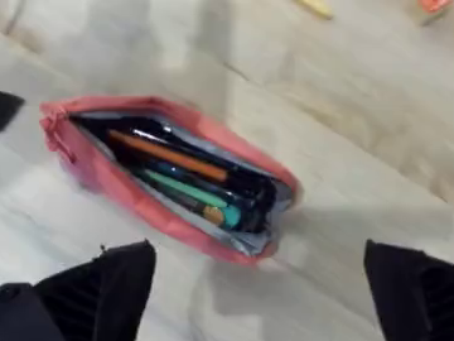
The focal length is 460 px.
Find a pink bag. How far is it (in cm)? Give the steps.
Position in the image: (90, 155)
Endpoints: (137, 215), (193, 111)
Apparent span = √((193 − 137)² + (215 − 111)²) = 118 px
Real span ≈ 9.5 cm
Depth = focal length × real span ÷ apparent span = 460 × 9.5 ÷ 118 = 37.0 cm
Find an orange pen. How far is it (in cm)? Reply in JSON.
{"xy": [193, 164], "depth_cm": 41.3}
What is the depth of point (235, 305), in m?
0.448
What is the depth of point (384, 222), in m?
0.444
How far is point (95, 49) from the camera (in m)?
0.450
